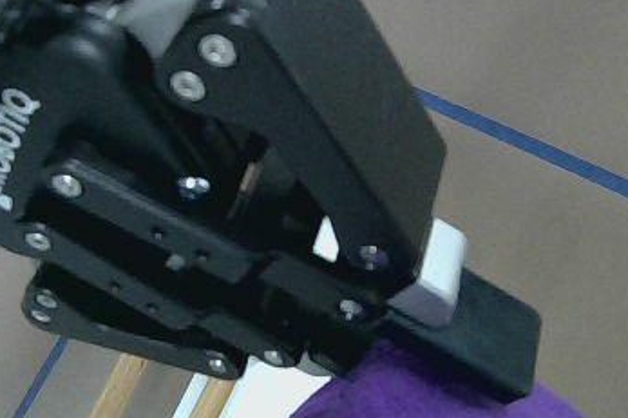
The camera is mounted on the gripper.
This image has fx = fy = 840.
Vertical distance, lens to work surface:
50.8 cm
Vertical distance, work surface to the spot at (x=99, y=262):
37.2 cm
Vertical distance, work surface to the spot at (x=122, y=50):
40.7 cm
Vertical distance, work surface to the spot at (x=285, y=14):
40.7 cm
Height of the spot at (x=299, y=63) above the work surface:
40.2 cm
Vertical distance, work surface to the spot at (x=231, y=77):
40.6 cm
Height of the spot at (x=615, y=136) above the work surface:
0.0 cm
